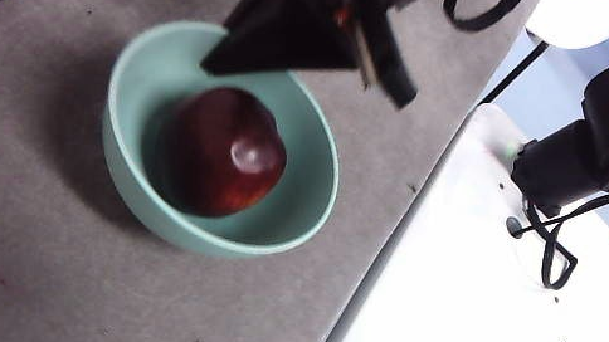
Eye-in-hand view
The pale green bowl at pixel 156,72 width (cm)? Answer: 11.8
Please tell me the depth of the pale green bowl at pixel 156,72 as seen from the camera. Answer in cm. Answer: 29.7
